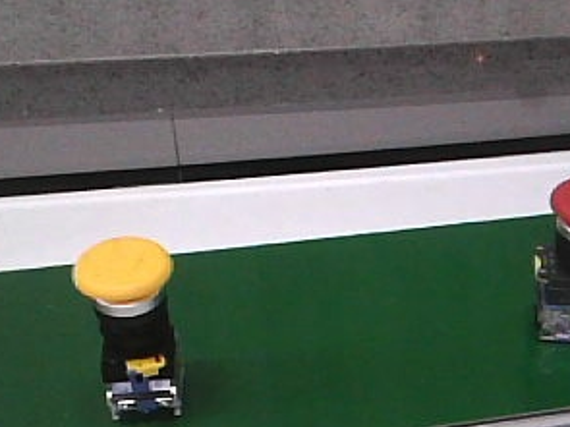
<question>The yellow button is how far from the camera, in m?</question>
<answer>0.38 metres</answer>
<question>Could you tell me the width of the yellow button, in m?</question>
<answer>0.04 metres</answer>
